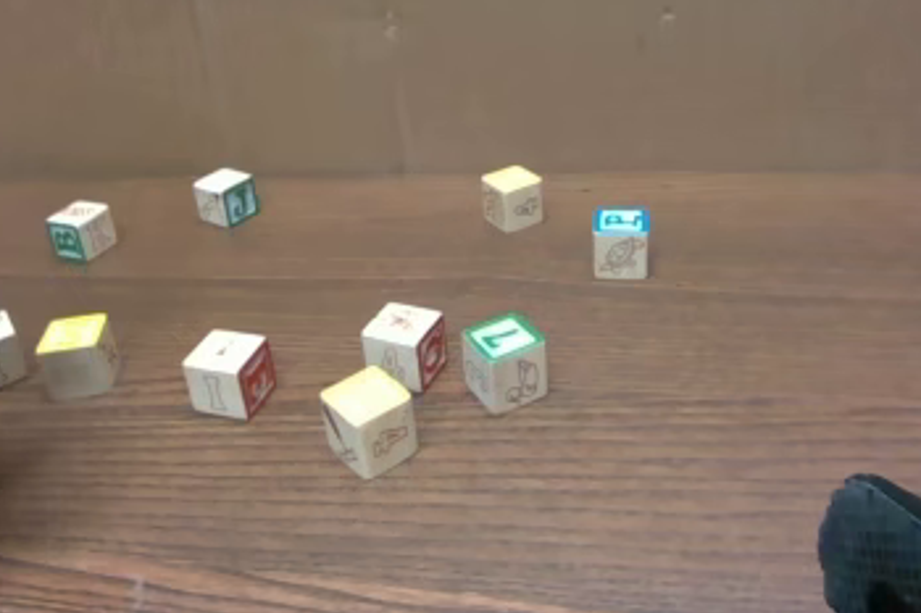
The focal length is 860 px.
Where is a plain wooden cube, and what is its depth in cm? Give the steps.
Pixel: (367, 401)
Opposite edges: (348, 377), (393, 466)
Size in pixels = sqrt((393 - 348)^2 + (466 - 377)^2) = 100 px
True size ≈ 4.2 cm
Depth = focal length * true size / size in pixels = 860 * 4.2 / 100 = 36.1 cm
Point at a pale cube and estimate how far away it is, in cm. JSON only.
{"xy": [514, 182], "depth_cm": 55.2}
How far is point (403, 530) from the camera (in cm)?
33.4
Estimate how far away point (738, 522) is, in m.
0.32
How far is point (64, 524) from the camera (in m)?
0.35
